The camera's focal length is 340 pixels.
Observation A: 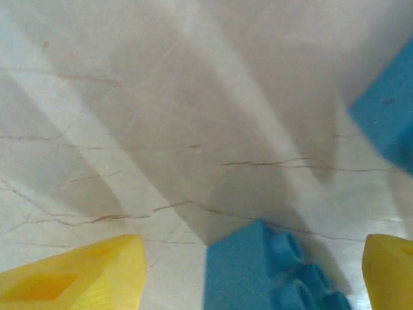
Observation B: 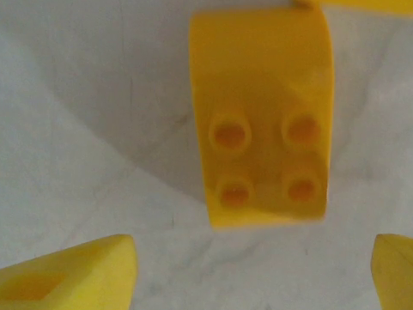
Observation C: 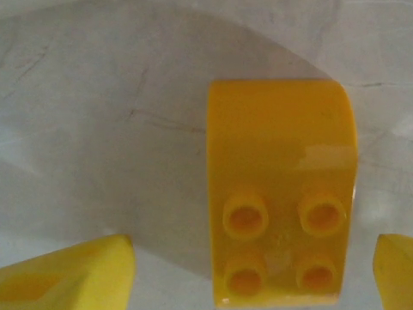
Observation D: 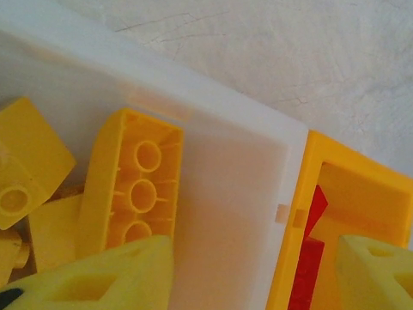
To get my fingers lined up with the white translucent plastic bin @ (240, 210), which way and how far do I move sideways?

0.2 inches to the left

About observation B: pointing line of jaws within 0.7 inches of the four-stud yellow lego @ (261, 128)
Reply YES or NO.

NO

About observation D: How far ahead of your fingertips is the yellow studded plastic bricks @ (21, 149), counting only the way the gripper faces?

About 1.1 inches

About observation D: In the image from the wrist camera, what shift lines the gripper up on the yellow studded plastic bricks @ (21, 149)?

3.0 inches to the left / 0.7 inches up

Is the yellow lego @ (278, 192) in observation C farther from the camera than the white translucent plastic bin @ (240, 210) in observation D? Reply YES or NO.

NO

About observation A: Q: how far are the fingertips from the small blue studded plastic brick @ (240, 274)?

About 0.4 inches

